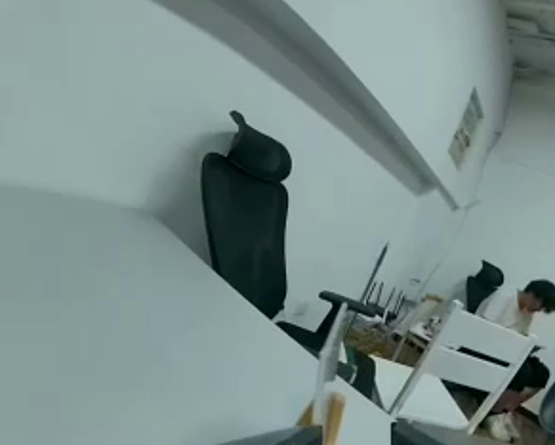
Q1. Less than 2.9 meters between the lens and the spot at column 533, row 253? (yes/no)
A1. yes

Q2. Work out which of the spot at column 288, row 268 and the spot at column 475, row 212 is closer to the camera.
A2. spot at column 288, row 268

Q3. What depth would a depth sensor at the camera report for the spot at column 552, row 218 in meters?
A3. 1.67

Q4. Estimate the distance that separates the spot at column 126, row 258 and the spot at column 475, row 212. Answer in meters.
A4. 2.55

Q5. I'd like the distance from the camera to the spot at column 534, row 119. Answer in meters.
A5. 1.91

